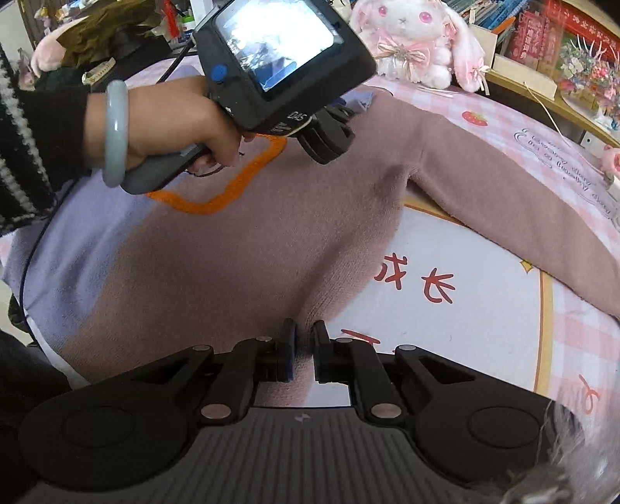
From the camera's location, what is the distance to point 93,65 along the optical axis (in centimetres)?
47.9

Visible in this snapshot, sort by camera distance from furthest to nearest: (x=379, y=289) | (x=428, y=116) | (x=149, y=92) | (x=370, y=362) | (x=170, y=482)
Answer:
(x=428, y=116)
(x=379, y=289)
(x=149, y=92)
(x=370, y=362)
(x=170, y=482)

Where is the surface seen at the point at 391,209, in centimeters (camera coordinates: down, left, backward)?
(-3.6, -6.8, -20.6)

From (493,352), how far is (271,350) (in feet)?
0.48

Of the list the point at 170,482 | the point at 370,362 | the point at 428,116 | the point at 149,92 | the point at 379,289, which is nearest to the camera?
the point at 170,482

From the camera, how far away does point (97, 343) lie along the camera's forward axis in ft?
0.54

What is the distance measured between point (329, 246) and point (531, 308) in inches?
6.31

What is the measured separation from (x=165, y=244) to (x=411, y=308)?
186mm

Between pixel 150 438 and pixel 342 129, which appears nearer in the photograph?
pixel 150 438

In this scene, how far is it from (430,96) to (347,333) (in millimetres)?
354

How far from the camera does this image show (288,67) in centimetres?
11.1

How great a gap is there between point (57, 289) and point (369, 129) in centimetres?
34.2

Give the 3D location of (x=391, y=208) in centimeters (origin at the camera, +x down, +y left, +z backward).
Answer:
(-3.7, -6.8, -20.6)

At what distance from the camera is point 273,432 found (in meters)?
0.05

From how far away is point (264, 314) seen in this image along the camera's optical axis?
0.564 feet

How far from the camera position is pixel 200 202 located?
23.2 cm

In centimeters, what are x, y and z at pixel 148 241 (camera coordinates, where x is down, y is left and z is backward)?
(-1.4, 12.3, -21.3)

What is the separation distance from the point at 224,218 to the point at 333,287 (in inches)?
4.07

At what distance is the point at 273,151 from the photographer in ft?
0.86

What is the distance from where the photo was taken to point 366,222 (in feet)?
0.67

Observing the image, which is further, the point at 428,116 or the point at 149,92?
the point at 428,116

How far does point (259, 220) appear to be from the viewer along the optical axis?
21.6 centimetres

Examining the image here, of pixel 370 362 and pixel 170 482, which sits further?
pixel 370 362
